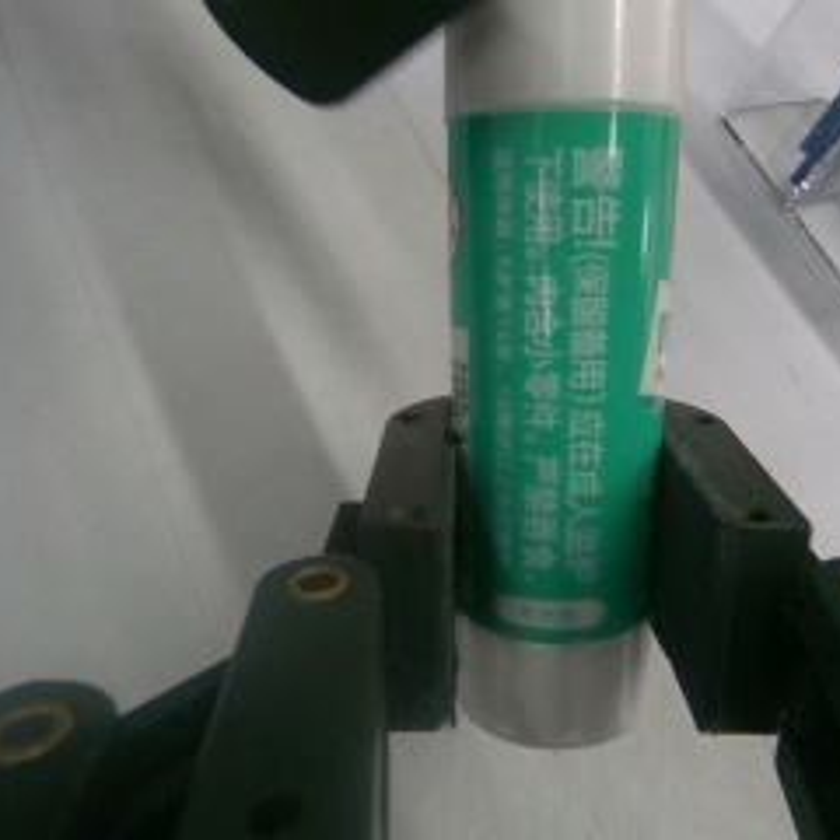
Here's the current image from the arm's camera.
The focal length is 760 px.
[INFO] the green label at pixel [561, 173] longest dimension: 0.06 m
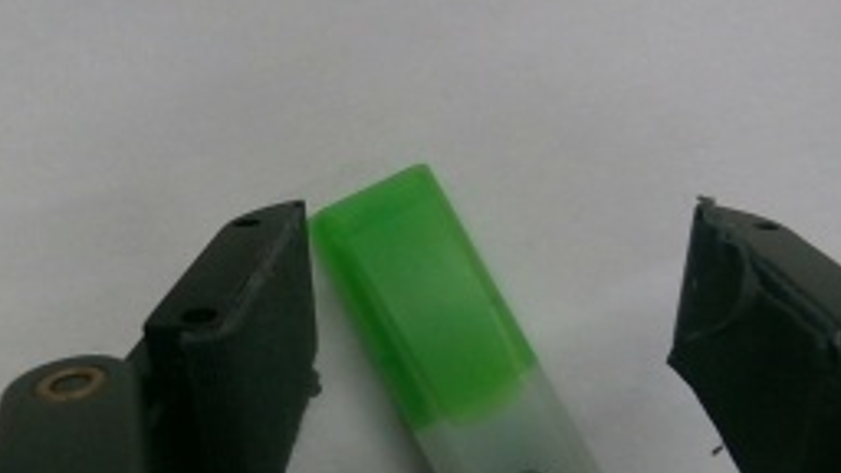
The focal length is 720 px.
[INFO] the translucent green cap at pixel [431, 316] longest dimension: 0.04 m
